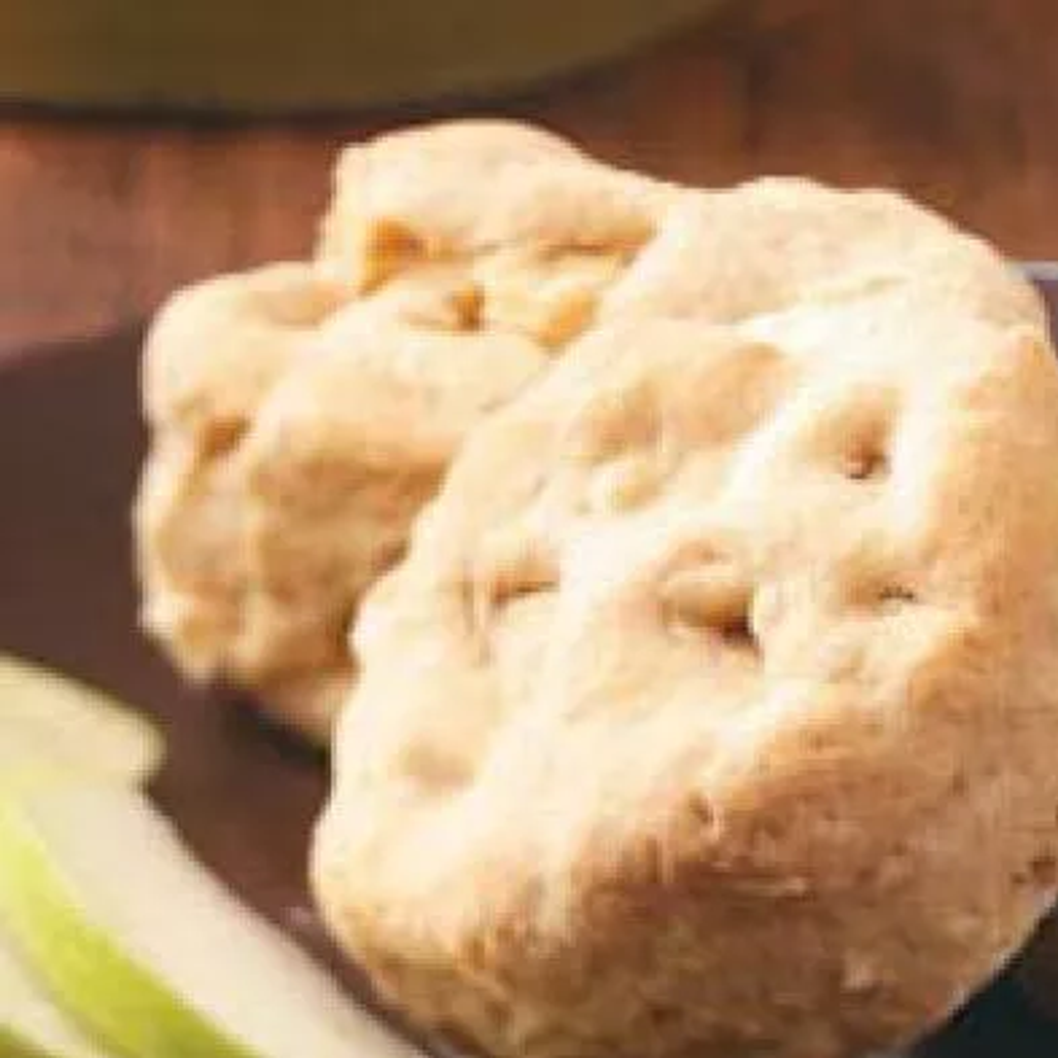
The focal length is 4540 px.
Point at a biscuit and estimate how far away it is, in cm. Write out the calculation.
Position in the image: (442, 356)
Endpoints: (135, 526), (887, 195)
Size in pixels = √((887 − 135)² + (526 − 195)²) = 822 px
Actual size ≈ 6.3 cm
Distance from the camera = focal length × actual size / size in pixels = 4540 × 6.3 / 822 = 34.8 cm
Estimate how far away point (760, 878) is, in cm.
28.5
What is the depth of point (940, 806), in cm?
28.6
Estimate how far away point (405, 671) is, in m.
0.316
